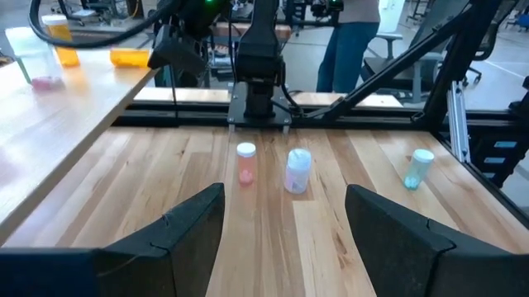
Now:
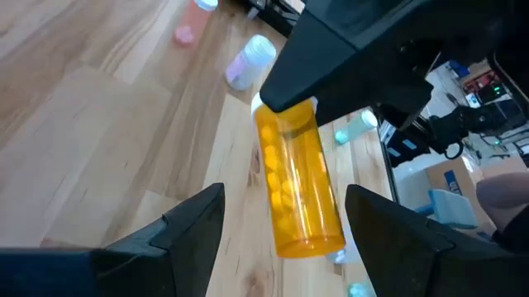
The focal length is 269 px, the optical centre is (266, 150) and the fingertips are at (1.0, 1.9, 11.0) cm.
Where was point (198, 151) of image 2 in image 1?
[289, 257]
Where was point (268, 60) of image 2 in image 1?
[308, 162]
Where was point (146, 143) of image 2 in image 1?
[251, 268]
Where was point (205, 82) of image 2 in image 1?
[273, 201]
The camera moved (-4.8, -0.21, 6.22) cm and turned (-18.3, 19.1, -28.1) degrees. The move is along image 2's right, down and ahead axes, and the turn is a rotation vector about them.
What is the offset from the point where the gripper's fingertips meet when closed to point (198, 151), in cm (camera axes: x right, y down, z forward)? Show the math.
Same point in image 1: (289, 257)
Lens distortion: small
Without the rotation = (289, 257) rotated by (18.3, -19.1, 28.1) degrees = (170, 148)
Shift in x = 170 - 198 = -28 px
Pixels from centre = 170 - 266 = -96 px
Depth = (focal length * move right - pixels from centre * move ahead) / shift = (269 * (-4.8) - (-96) * 6.22) / (-28) = (-1291.2 - (-597.12)) / (-28) = -694.08 / (-28) = 24.8 cm
Right of the camera = (x - centre x) * depth / focal length = (198 - 266) * 24.8 / 269 = -6.3 cm
Down from the camera = (y - centre y) * depth / focal length = (151 - 150) * 24.8 / 269 = 0.1 cm
From the fingertips = (right, down, depth) - fingertips = (-6.3, 0.1, 24.8) - (1.0, 1.9, 11.0) = (-7.3, -1.8, 13.8) cm
If I closed now, would that point be between the fingertips? no
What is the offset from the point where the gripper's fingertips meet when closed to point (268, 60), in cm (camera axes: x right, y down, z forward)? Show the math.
Same point in image 1: (308, 162)
Lens distortion: small
Without the rotation = (308, 162) rotated by (18.3, -19.1, 28.1) degrees = (231, 74)
Shift in x = 231 - 268 = -37 px
Pixels from centre = 231 - 266 = -35 px
Depth = (focal length * move right - pixels from centre * move ahead) / shift = (269 * (-4.8) - (-35) * 6.22) / (-37) = (-1291.2 - (-217.7)) / (-37) = -1073.5 / (-37) = 29.0 cm
Right of the camera = (x - centre x) * depth / focal length = (268 - 266) * 29.0 / 269 = 0.2 cm
Down from the camera = (y - centre y) * depth / focal length = (60 - 150) * 29.0 / 269 = -9.7 cm
From the fingertips = (right, down, depth) - fingertips = (0.2, -9.7, 29.0) - (1.0, 1.9, 11.0) = (-0.8, -11.6, 18.0) cm
If I closed now, would that point be between the fingertips? no
